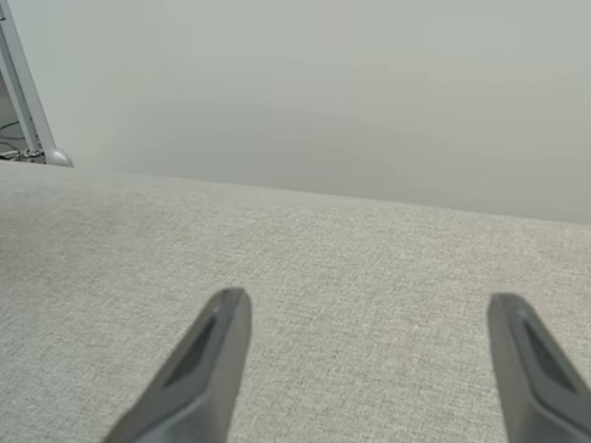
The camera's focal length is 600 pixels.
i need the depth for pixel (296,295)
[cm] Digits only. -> 30.7
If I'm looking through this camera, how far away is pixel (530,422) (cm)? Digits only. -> 7.8
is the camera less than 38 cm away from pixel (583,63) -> no
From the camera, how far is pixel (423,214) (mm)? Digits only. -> 389
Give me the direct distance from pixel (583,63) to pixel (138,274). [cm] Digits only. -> 40.1
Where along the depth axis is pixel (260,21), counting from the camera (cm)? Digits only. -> 62.5
